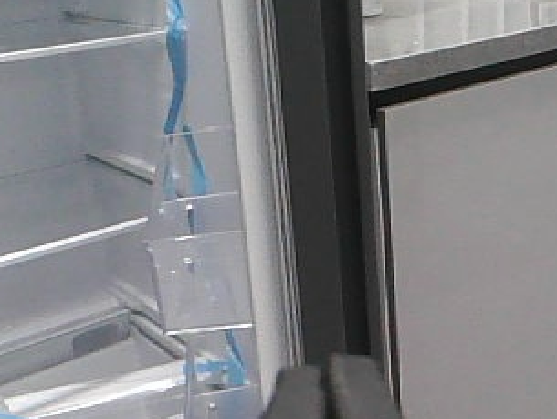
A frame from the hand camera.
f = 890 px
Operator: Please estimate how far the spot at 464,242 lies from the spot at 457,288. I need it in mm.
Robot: Roughly 69 millimeters in a straight line.
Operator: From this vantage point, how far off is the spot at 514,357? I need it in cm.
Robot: It's roughly 143.1 centimeters from the lens.
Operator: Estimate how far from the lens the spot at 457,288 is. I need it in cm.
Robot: Its depth is about 133.1 centimeters.
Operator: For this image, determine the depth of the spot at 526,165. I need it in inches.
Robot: Roughly 54.7 inches from the viewpoint.
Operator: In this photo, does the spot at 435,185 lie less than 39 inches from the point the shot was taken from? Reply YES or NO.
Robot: NO
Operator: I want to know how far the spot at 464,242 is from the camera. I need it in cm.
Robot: About 133.1 centimeters.
